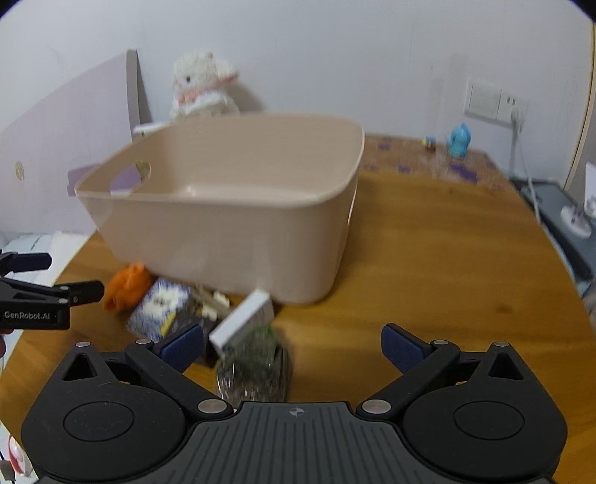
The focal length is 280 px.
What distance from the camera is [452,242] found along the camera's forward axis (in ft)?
1.012

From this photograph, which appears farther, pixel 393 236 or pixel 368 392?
pixel 393 236

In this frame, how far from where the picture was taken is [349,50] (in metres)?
0.453

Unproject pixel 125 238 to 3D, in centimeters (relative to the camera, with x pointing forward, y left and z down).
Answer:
(24.1, 17.3, -2.4)

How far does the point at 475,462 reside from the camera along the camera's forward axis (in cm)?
3.4

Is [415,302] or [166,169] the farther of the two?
[166,169]

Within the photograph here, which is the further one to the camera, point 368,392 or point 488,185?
point 488,185

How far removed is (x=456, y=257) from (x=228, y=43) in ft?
2.034

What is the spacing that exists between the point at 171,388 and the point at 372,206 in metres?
0.351

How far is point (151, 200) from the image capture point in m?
0.182

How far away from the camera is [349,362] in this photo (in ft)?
0.701

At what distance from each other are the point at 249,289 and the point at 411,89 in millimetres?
552

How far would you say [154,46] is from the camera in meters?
0.467

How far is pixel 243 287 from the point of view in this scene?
0.794 feet

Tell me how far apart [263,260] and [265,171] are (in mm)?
211

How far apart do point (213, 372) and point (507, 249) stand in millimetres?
376

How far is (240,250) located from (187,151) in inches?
10.60

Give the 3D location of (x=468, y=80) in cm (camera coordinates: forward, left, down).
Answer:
(42.9, -37.7, -40.1)

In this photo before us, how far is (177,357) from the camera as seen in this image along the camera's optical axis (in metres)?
0.099

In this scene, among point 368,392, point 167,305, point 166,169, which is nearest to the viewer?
point 368,392

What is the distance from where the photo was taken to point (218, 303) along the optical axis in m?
0.249

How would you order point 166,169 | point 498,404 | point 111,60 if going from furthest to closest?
point 111,60
point 166,169
point 498,404

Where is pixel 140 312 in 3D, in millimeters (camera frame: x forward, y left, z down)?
(231, 149, 48)
